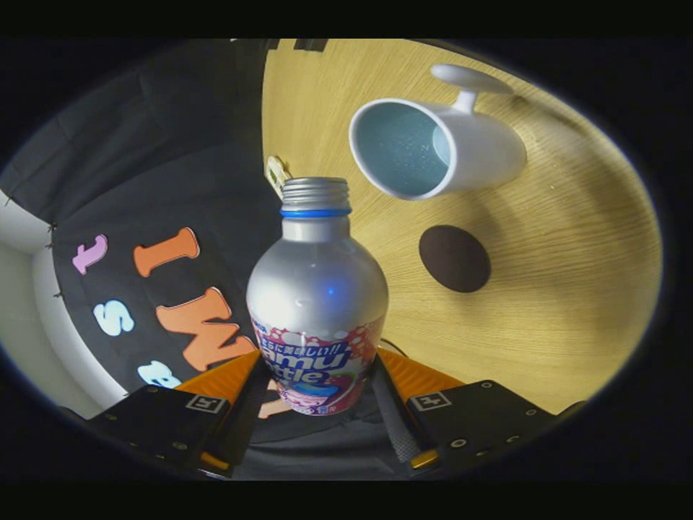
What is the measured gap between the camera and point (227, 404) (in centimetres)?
6.5

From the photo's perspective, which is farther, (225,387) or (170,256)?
(170,256)

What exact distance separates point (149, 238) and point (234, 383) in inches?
26.11

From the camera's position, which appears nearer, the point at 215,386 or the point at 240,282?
the point at 215,386

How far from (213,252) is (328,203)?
60.4 centimetres

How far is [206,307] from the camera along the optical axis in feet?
1.854

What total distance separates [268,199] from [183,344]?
21.93 inches

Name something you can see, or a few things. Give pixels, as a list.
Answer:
- table (565, 289)
- cup (478, 154)

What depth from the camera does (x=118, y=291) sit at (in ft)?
1.490

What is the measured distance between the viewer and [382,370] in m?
0.113

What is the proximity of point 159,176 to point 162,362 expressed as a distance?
0.661 meters

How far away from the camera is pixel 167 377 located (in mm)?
499

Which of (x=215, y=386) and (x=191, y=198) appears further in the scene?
(x=191, y=198)

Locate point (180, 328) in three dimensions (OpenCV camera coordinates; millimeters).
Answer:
(-472, 225, 531)

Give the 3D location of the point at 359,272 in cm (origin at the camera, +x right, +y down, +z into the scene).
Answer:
(0.5, 0.6, 9.3)

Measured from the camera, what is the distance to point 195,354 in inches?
21.55

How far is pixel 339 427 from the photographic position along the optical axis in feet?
2.157

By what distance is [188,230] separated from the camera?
21.35 inches
